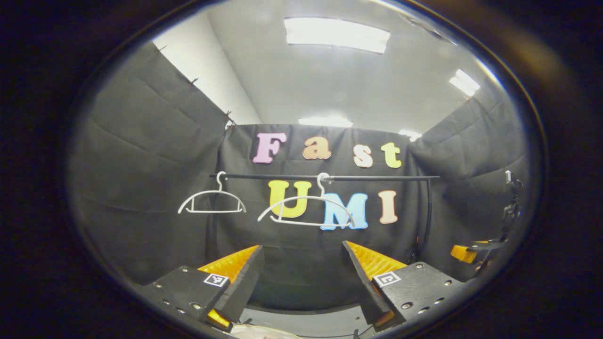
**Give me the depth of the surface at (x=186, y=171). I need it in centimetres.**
86.1 cm.

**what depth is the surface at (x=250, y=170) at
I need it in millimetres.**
1190 mm.

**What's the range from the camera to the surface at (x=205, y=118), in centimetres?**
108.0 cm.

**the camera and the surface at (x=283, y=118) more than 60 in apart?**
Yes.

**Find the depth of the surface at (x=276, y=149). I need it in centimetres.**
125.3 cm.

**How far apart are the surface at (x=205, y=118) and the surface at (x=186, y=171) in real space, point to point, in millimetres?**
594 mm.

